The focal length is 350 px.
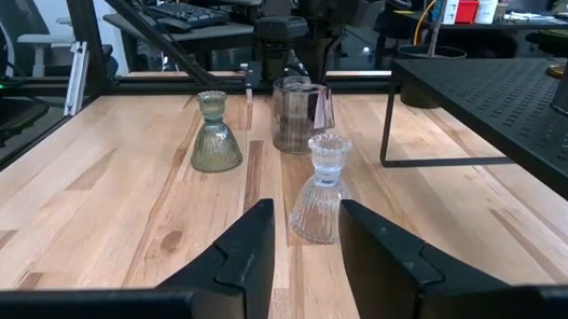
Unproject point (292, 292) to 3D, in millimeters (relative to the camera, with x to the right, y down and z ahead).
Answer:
(7, 108, 286)

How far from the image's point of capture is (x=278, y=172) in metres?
0.455

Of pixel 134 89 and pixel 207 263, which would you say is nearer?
pixel 207 263

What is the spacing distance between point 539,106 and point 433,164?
20.1cm

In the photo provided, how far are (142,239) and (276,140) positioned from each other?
0.245 meters

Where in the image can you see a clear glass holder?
(318, 191)

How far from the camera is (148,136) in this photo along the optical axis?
547 mm

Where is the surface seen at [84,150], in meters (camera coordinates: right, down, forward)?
(-0.292, -0.013, 0.502)

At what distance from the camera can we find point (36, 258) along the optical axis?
313mm

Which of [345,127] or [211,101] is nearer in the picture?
[211,101]

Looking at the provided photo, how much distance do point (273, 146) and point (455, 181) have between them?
0.249 metres

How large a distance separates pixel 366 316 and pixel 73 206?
1.289ft

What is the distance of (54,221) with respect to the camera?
35.8cm

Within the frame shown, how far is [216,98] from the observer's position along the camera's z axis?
1.427ft

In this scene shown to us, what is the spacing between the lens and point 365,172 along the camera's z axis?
1.498ft

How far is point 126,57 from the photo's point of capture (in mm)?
2705

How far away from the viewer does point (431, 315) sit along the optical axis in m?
0.057

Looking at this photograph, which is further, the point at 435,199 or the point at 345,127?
the point at 345,127
